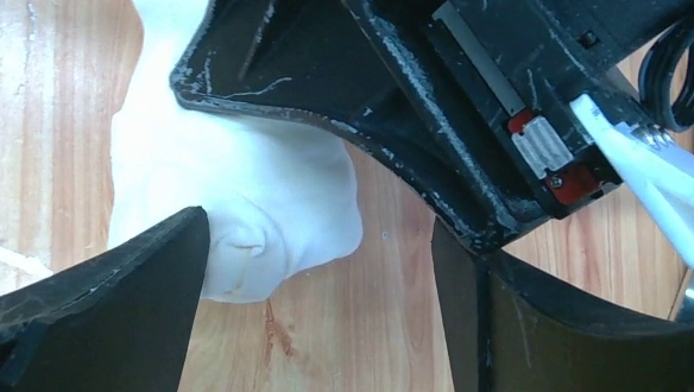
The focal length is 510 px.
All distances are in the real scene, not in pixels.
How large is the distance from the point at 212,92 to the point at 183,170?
2.5 cm

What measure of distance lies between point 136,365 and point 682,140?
0.993 ft

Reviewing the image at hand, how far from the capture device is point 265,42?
131 mm

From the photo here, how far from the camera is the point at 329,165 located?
16.3 cm

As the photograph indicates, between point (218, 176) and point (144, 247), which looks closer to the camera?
point (144, 247)

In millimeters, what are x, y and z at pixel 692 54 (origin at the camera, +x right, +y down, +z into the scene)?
(76, -31, 110)

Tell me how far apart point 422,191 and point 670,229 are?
1.58 inches

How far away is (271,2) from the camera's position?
0.398 ft

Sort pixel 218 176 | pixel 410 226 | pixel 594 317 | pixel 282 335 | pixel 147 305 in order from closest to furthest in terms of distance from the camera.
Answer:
pixel 594 317 → pixel 147 305 → pixel 218 176 → pixel 282 335 → pixel 410 226

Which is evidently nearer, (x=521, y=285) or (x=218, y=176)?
(x=521, y=285)

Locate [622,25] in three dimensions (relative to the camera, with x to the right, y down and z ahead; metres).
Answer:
(0.051, -0.032, 0.093)

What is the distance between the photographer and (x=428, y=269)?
22.8 centimetres

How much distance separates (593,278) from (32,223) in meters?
0.253

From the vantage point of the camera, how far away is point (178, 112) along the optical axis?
0.522 feet

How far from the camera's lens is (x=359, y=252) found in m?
0.216

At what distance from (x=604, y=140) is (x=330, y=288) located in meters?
0.148

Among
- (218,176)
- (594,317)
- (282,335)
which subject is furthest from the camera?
(282,335)

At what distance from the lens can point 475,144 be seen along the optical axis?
3.64 inches

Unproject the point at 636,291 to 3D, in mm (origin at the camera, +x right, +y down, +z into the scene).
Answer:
(154, 51, 276)

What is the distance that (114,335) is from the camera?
91mm

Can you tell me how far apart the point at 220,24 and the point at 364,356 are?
0.144m

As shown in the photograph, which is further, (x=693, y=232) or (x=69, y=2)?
(x=69, y=2)

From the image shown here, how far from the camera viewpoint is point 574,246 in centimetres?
26.0
